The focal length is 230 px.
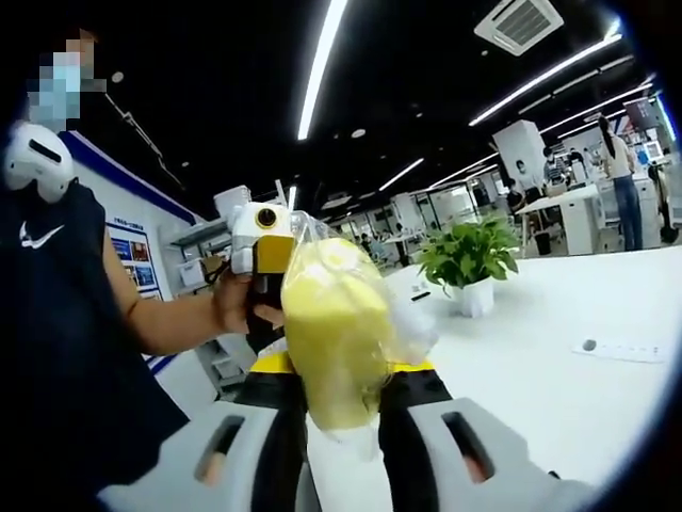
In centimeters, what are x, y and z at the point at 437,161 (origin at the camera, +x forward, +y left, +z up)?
(527.1, -252.4, 241.7)

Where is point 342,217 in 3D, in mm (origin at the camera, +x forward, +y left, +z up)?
(6065, 2, 959)

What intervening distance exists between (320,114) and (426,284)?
2662 millimetres

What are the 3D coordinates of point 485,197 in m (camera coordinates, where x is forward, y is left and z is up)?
(4.935, -3.754, 1.433)

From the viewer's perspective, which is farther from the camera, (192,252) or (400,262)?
(400,262)

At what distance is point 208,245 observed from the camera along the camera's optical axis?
10.713 feet

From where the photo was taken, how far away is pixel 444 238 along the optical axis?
2.199 ft

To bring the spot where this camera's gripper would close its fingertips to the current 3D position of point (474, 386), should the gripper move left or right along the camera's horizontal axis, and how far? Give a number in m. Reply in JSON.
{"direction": "right", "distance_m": 0.275}

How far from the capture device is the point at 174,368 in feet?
4.76

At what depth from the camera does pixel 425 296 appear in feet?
3.48

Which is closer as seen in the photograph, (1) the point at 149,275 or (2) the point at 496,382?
(2) the point at 496,382

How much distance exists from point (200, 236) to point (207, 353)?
1.42 m

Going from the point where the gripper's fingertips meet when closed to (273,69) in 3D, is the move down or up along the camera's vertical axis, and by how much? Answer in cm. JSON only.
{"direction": "up", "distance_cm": 187.4}

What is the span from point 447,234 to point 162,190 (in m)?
3.33

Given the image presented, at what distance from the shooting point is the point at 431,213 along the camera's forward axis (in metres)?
5.56

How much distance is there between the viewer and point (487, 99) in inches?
108.98

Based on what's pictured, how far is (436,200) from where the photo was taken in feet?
17.98

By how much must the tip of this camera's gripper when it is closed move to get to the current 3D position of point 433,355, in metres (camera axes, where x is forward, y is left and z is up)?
(0.428, -0.246, -0.239)

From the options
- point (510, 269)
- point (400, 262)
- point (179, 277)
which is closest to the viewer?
point (510, 269)

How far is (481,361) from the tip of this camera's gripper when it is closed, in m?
0.50

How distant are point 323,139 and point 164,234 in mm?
2758

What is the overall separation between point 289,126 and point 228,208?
144.3 centimetres

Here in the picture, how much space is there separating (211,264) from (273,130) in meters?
1.96

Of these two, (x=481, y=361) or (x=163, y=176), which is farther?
(x=163, y=176)

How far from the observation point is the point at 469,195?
4.98 metres

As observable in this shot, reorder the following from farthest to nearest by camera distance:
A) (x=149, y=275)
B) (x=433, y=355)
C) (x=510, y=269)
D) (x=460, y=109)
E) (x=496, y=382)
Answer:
(x=460, y=109), (x=149, y=275), (x=510, y=269), (x=433, y=355), (x=496, y=382)

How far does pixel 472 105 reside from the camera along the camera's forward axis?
2982 millimetres
